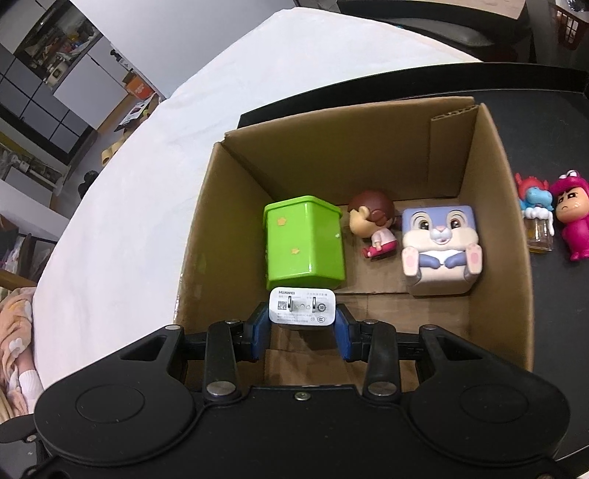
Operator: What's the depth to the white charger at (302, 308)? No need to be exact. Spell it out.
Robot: Twelve centimetres
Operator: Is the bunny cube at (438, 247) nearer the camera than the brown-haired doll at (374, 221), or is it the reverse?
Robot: The bunny cube
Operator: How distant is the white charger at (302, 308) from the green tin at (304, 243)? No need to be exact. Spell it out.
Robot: Four centimetres
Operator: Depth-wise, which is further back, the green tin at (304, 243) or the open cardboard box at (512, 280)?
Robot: The green tin
